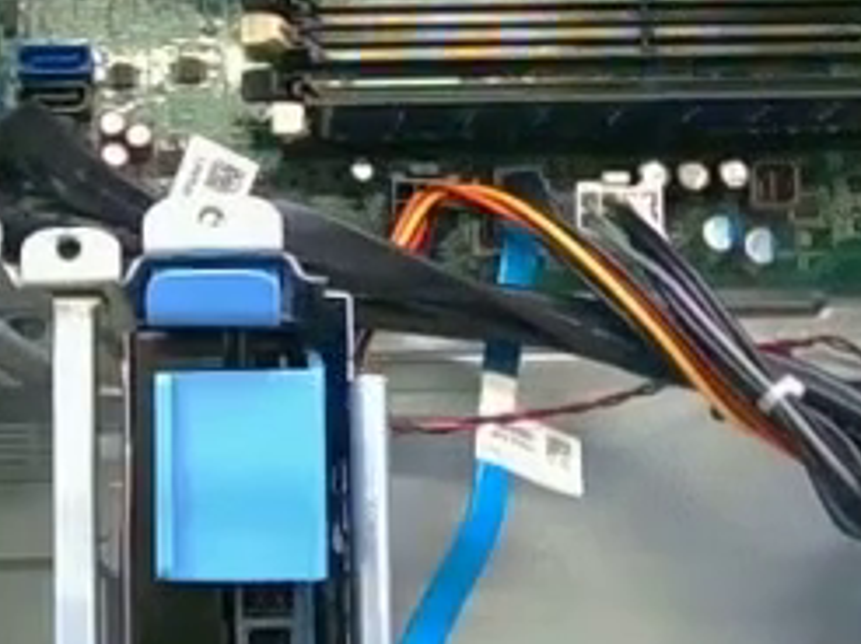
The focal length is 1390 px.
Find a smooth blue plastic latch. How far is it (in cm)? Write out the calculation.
Pixel: (236, 428)
Edges: (241, 372), (241, 582)
Apparent size = 582 - 372 = 210 px
Actual size ≈ 2.6 cm
Distance = focal length * actual size / apparent size = 1390 * 2.6 / 210 = 17.2 cm
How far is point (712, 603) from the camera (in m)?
0.330
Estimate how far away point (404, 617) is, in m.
0.321
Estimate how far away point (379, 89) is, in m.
0.299
